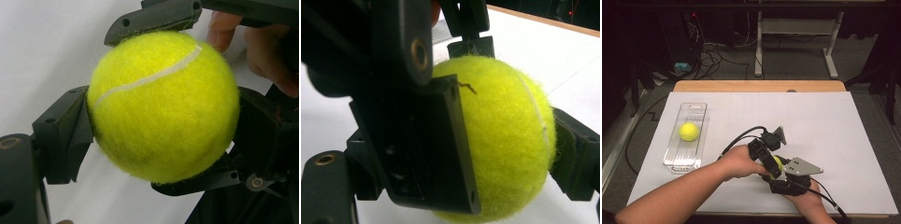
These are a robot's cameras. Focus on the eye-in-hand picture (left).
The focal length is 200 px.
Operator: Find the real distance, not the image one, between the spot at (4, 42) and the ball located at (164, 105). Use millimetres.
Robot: about 136 millimetres
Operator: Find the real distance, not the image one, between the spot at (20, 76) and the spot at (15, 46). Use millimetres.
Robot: about 21 millimetres
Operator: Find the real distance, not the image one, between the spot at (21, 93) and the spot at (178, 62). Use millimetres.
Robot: about 130 millimetres
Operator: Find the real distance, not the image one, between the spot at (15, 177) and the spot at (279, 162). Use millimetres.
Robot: about 85 millimetres
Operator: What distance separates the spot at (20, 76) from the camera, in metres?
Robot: about 0.145 metres
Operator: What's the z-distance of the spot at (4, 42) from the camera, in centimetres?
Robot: about 13.9 centimetres
